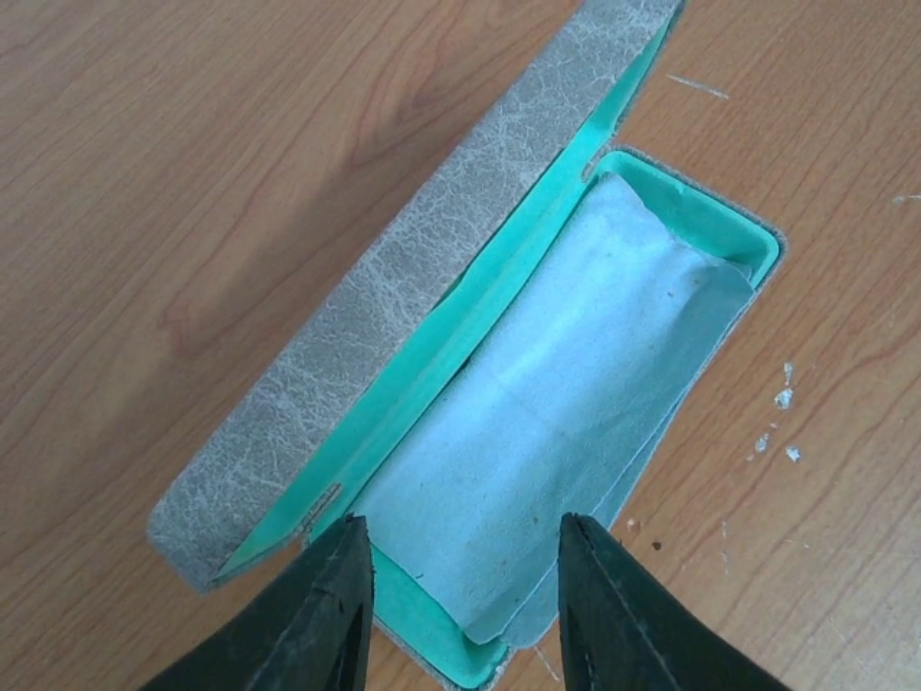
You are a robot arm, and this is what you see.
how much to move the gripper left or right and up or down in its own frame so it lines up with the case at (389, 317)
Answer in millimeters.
14 mm to the left, then 33 mm up
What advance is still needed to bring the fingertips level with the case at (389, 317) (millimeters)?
Approximately 25 mm
